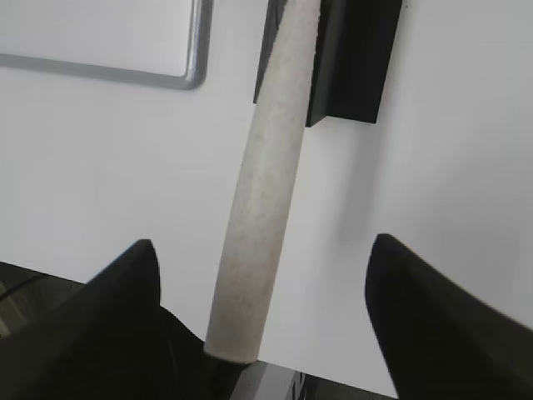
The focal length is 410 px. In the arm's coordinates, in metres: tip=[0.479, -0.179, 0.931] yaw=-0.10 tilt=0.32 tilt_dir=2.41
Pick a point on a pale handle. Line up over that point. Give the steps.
Pale handle: pixel (261, 183)
Where the gripper would land: (271, 257)
Offset right in the image: about -0.003 m
Offset up in the image: about 0.024 m
Image right, in the arm's axes = (cos(yaw), sin(yaw)) = (cos(-0.10), sin(-0.10)) = (0.995, -0.100)
Image up, in the arm's axes = (-sin(yaw), cos(yaw)) = (0.100, 0.995)
Move = offset right * image right + offset up * image up = -0.003 * (0.995, -0.100) + 0.024 * (0.100, 0.995) = (-0.001, 0.024) m
Target = tip + move = (0.479, -0.179) + (-0.001, 0.024) = (0.478, -0.155) m
Length of the move = sqrt((-0.001)^2 + 0.024^2) = 0.024 m
Already lined up (within 0.02 m)? 0.024 >= 0.02, so no
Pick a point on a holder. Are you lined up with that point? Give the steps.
Holder: pixel (353, 58)
Where the gripper would land: (271, 257)
Offset right in the image: about 0.017 m
Offset up in the image: about 0.069 m
Image right, in the arm's axes = (cos(yaw), sin(yaw)) = (cos(-0.10), sin(-0.10)) = (0.995, -0.100)
Image up, in the arm's axes = (-sin(yaw), cos(yaw)) = (0.100, 0.995)
Move = offset right * image right + offset up * image up = 0.017 * (0.995, -0.100) + 0.069 * (0.100, 0.995) = (0.024, 0.067) m
Target = tip + move = (0.479, -0.179) + (0.024, 0.067) = (0.503, -0.112) m
Length of the move = sqrt(0.024^2 + 0.067^2) = 0.071 m
Lined up (within 0.02 m)? 0.071 >= 0.02, so no
